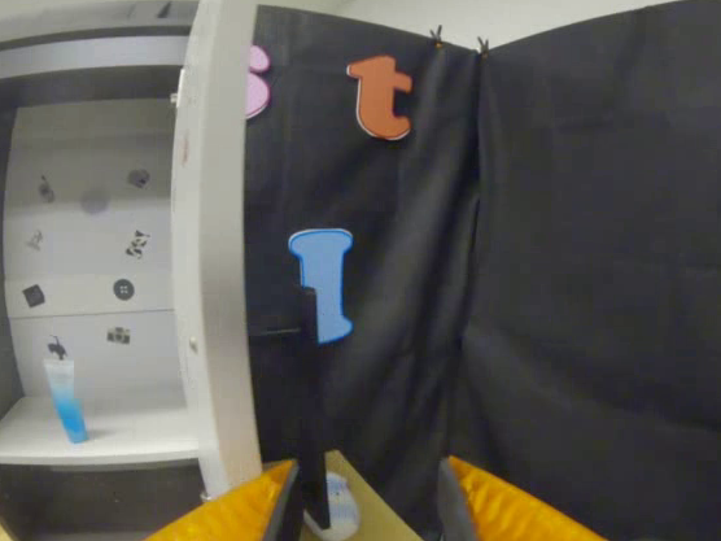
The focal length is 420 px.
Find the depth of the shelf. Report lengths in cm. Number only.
46.6
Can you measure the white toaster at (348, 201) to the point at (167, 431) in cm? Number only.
White toaster not found.
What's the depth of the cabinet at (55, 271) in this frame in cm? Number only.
60.8
